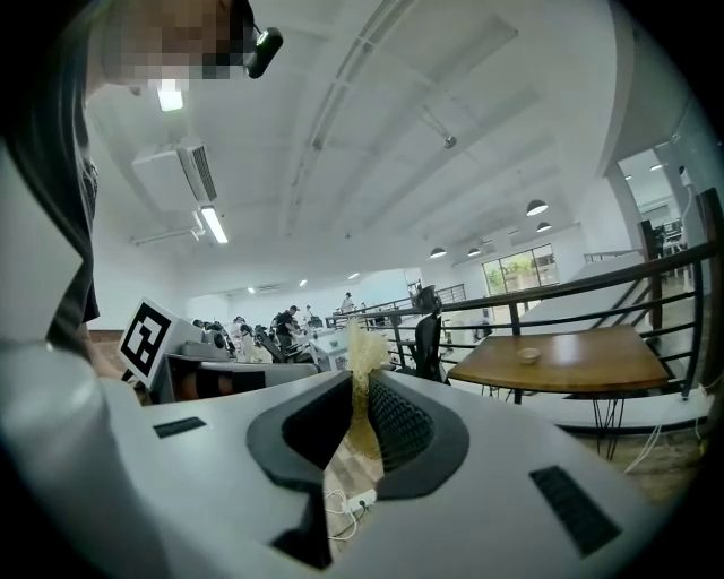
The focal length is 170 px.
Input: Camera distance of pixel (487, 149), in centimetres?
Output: around 248.9 cm
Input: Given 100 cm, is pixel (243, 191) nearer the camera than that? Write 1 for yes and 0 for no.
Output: 0
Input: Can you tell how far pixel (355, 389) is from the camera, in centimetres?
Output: around 10.0 cm
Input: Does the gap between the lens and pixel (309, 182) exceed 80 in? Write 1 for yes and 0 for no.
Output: 1
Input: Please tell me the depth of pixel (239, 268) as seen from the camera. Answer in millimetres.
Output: around 3810 mm
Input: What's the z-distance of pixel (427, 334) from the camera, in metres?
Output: around 1.074 m
